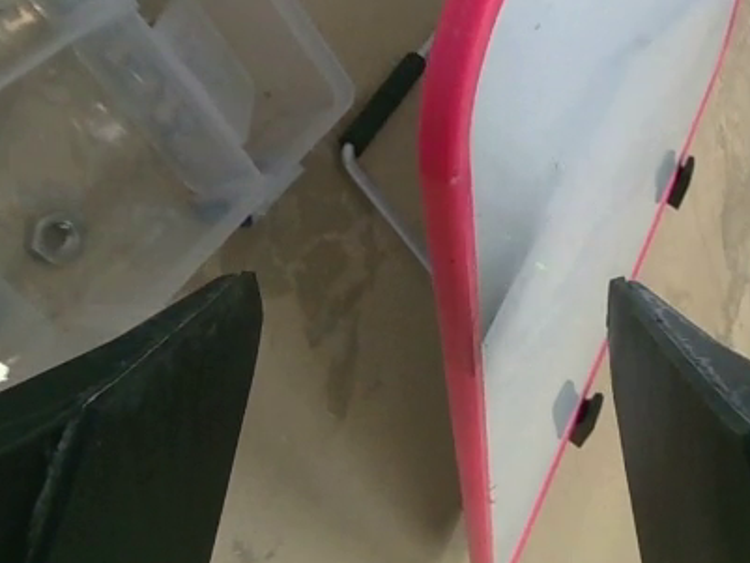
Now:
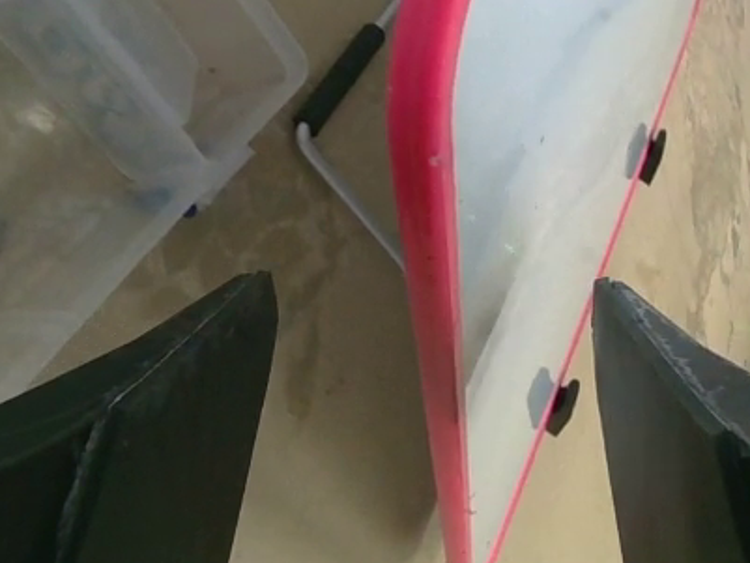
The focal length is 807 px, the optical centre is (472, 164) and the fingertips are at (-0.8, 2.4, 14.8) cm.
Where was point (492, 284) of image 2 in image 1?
[511, 289]
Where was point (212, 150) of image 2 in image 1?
[267, 167]
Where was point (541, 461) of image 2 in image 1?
[565, 468]
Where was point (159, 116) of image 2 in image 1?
[221, 135]
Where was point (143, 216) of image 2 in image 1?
[202, 225]
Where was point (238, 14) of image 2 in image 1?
[292, 44]
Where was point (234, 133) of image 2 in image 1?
[287, 152]
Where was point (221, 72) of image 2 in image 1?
[276, 96]
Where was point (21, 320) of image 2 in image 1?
[97, 314]
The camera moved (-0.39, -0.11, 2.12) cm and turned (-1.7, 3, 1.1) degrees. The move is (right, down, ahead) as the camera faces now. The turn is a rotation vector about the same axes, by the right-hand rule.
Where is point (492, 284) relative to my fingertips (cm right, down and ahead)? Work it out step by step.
Same point in image 1: (511, 289)
Lens distortion: small
Corrected for the turn = (511, 289) rotated by (1.7, -3, -1.1) degrees = (471, 264)
Disparity in x = 471 - 492 = -21 px
Pixels from centre = 471 - 472 = -1 px
Depth = (focal length * move right - pixels from centre * move ahead) / disparity = (807 * (-0.39) - (-1) * 2.12) / (-21) = (-314.73 - (-2.12)) / (-21) = -312.61 / (-21) = 14.9 cm
Right of the camera = (x - centre x) * depth / focal length = (492 - 472) * 14.9 / 807 = 0.4 cm
Down from the camera = (y - centre y) * depth / focal length = (284 - 164) * 14.9 / 807 = 2.2 cm
Offset = (right, down, depth) - fingertips = (0.4, 2.2, 14.9) - (-0.8, 2.4, 14.8) = (1.2, -0.2, 0.1) cm
Between the fingers? yes
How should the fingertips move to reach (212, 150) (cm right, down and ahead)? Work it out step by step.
Same point in image 1: (267, 167)
Lens distortion: small
Corrected for the turn = (267, 167) rotated by (1.7, -3, -1.1) degrees = (221, 147)
Disparity in x = 221 - 212 = 9 px, too small to triangulate
Estimated depth ≈ 22.0 cm
Right of the camera = (x - centre x) * depth / focal length = (212 - 472) * 22.0 / 807 = -7.1 cm
Down from the camera = (y - centre y) * depth / focal length = (150 - 164) * 22.0 / 807 = -0.4 cm
Offset = (right, down, depth) - fingertips = (-7.1, -0.4, 22.0) - (-0.8, 2.4, 14.8) = (-6.3, -2.8, 7.2) cm
Between the fingers? no
